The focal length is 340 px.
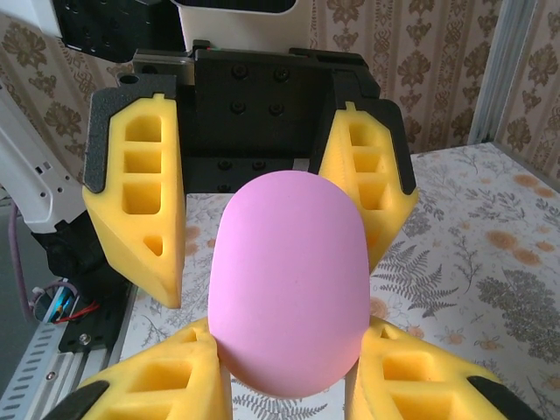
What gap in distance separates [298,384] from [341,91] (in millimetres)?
102

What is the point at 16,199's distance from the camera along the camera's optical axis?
371 millimetres

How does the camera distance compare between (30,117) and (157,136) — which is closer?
(157,136)

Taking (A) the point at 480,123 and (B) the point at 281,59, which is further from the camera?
(A) the point at 480,123

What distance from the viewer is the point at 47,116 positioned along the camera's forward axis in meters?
0.654

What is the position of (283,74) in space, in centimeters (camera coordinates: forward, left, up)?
(13.5, -0.1, 5.3)

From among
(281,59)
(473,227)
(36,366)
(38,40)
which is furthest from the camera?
(38,40)

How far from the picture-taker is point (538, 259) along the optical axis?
0.469 meters

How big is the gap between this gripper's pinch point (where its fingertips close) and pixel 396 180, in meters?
0.062

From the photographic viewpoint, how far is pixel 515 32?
2.115 ft

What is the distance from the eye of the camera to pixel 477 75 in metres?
0.714

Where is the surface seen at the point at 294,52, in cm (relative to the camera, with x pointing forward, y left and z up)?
(14.2, -0.5, 6.6)

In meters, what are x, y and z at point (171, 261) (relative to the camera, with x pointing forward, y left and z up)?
(0.093, 0.030, -0.014)

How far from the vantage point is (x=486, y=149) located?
70.8 cm

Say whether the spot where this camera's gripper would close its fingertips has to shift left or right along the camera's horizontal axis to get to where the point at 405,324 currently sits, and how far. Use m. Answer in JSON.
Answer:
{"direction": "right", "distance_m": 0.149}

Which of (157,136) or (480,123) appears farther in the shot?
(480,123)

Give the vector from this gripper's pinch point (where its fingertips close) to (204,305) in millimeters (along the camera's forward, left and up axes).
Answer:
(375, 109, -96)

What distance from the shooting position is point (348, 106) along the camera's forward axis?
12.7 cm

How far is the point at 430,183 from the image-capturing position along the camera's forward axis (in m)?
0.634

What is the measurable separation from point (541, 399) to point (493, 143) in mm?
562

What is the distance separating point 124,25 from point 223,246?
178 mm

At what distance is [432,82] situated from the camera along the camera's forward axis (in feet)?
2.336

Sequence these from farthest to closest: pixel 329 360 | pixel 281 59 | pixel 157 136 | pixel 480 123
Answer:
pixel 480 123 → pixel 281 59 → pixel 157 136 → pixel 329 360

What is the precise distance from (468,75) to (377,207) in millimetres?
749

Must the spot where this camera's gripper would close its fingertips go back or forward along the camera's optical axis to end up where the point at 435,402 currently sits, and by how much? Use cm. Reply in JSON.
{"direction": "back", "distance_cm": 3.5}

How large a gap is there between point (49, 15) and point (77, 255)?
28.9cm

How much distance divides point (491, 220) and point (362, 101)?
0.512m
